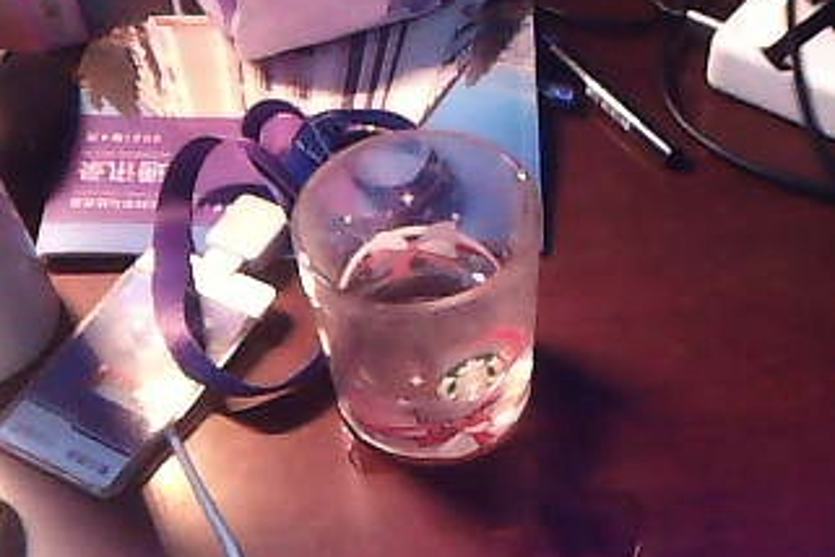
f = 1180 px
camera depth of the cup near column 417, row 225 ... 37.8 centimetres
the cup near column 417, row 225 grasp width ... 7.0 centimetres
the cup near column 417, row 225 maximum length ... 11.2 centimetres
